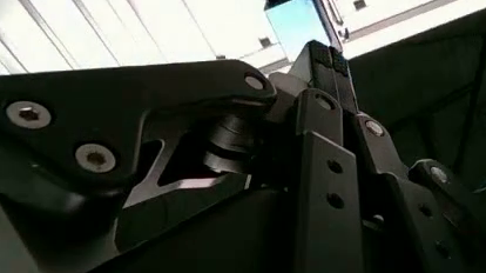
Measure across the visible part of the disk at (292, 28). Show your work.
Actual span ≈ 2.0 cm
Opposite edges: (276, 35), (320, 17)
Span in the image = √((320 − 276)² + (35 − 17)²) = 48 px
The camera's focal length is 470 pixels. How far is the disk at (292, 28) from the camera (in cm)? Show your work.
Depth = focal length × actual span / span in the image = 470 × 2.0 / 48 = 19.6 cm
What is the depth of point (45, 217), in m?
0.069
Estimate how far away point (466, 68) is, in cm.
128.4
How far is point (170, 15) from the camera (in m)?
0.366
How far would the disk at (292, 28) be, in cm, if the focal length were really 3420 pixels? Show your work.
Depth = focal length × actual span / span in the image = 3420 × 2.0 / 48 = 142.5 cm
